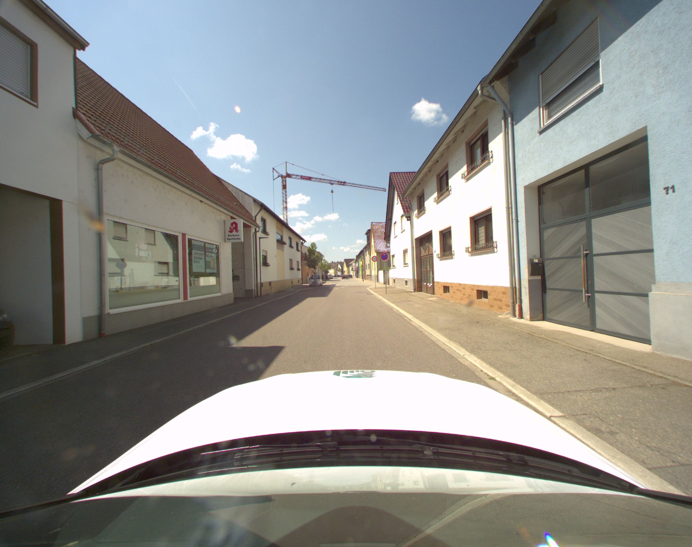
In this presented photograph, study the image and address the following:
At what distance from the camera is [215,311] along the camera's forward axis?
11850 mm

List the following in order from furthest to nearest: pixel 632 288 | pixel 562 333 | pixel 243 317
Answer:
pixel 243 317, pixel 562 333, pixel 632 288

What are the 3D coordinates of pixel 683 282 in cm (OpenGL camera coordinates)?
(482, -16, -376)

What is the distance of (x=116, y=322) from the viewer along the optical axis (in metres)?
7.42

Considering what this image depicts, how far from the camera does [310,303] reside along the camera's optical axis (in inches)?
560

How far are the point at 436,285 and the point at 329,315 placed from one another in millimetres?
6977

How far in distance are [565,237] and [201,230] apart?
13403 mm

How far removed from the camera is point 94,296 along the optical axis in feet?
22.3

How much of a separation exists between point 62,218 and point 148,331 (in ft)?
11.3

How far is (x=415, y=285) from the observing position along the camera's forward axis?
58.8 ft

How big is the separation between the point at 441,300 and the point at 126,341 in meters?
11.7

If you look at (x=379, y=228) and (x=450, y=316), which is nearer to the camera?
(x=450, y=316)

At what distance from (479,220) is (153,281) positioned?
1230 cm

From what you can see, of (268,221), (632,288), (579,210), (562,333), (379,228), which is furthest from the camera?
(379,228)

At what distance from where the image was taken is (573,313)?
5.93m

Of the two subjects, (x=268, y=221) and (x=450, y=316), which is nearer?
(x=450, y=316)

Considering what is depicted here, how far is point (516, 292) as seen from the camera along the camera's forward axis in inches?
285

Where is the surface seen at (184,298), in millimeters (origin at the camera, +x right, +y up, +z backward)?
(-6833, -1073, -10622)

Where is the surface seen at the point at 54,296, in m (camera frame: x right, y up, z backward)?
(-7.04, -0.57, -6.15)

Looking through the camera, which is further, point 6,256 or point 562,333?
point 6,256

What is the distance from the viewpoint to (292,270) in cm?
3307

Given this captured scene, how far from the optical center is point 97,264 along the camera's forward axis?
690cm

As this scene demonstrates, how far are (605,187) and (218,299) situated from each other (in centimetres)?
1559
